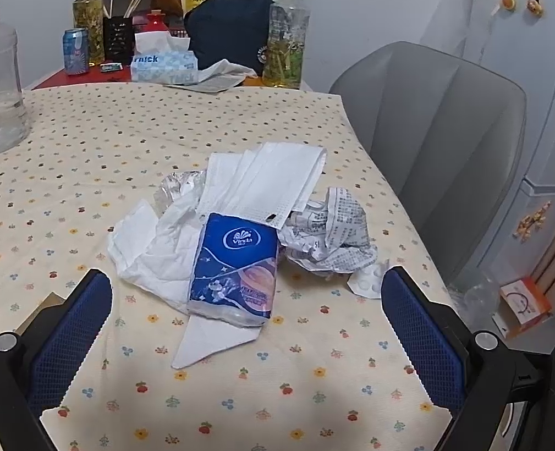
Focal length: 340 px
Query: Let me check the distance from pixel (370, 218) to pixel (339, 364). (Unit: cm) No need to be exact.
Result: It's about 18 cm.
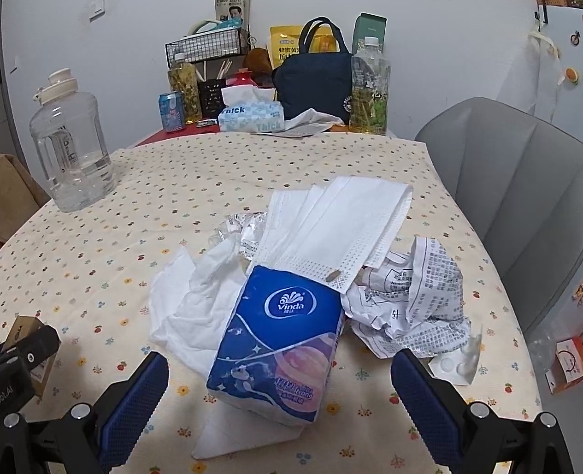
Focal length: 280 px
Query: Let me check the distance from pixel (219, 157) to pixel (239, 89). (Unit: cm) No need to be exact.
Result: It's about 21 cm.
